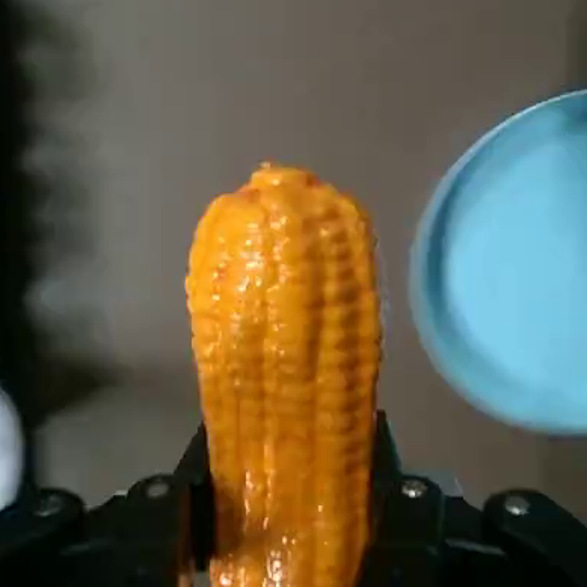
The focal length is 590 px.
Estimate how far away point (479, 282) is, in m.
0.312
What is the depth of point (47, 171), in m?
0.301
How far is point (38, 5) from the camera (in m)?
0.281
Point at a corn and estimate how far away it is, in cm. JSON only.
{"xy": [281, 281], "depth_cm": 10.4}
